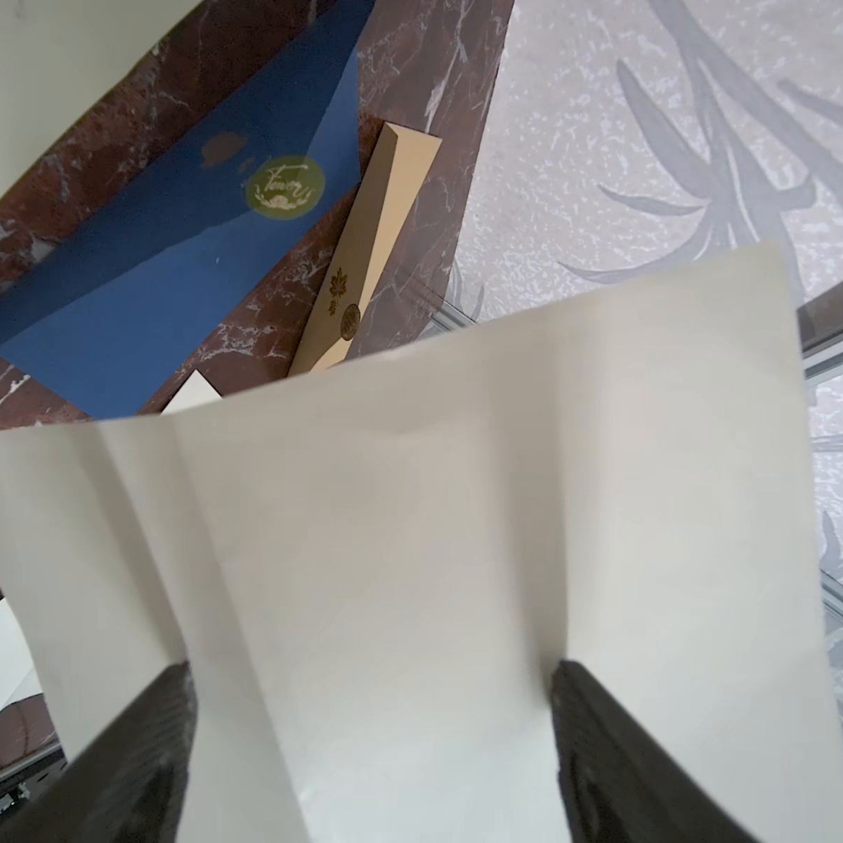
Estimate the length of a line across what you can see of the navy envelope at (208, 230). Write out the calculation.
Physical size: about 21.8 cm
Edges: (38, 381), (356, 99)
Size in the image = sqrt((356 - 38)^2 + (381 - 99)^2) = 425 px
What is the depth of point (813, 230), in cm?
39.6
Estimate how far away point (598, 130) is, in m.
0.449
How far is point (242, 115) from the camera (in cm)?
19.7
